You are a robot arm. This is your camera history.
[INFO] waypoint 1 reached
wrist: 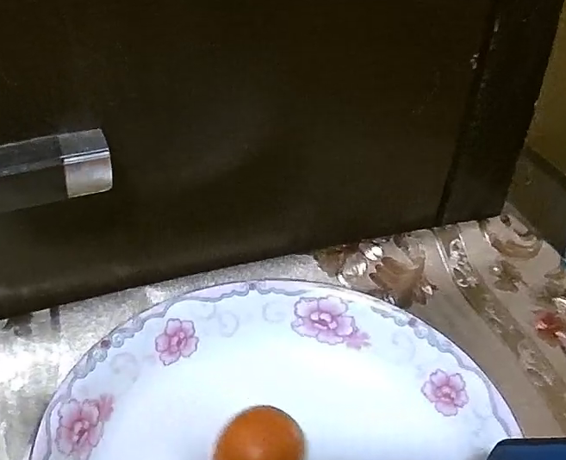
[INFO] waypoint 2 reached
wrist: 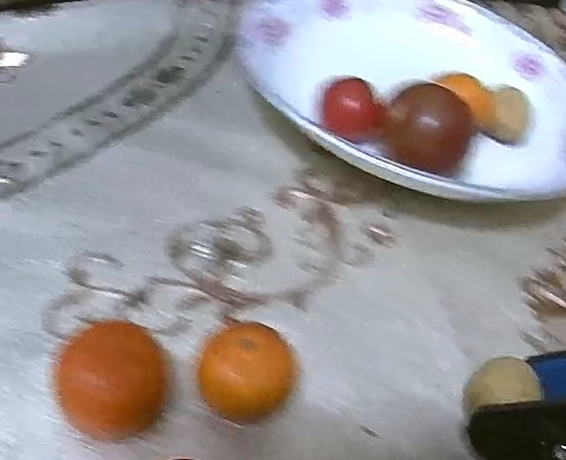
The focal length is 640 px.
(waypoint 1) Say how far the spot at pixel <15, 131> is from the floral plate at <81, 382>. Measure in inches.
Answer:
~4 inches
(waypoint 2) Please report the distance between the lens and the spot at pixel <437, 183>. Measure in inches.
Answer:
~9 inches
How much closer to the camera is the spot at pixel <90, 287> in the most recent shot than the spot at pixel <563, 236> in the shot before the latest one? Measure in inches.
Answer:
26 inches
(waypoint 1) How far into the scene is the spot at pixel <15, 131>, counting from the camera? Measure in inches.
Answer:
~9 inches
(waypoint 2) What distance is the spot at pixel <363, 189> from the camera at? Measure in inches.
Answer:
~11 inches
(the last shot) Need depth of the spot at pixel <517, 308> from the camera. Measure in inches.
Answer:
~10 inches
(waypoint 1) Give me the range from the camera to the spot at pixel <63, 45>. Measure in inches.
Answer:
~9 inches
